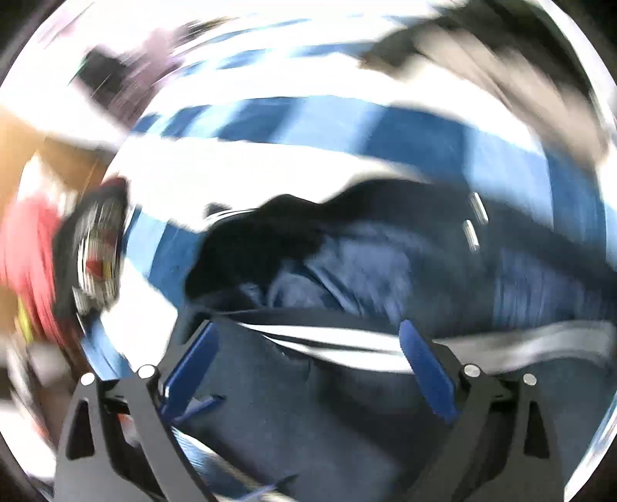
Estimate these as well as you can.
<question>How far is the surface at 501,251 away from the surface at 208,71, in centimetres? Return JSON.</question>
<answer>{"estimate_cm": 92.8}</answer>
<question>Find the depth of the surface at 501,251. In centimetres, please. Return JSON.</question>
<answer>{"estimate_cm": 17.4}</answer>
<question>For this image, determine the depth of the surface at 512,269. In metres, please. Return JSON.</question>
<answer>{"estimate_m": 0.164}</answer>
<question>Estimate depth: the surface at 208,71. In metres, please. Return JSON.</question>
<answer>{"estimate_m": 0.570}</answer>
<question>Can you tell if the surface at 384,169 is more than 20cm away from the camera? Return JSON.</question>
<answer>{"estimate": true}</answer>
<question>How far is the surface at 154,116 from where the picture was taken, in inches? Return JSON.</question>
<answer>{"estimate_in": 23.2}</answer>
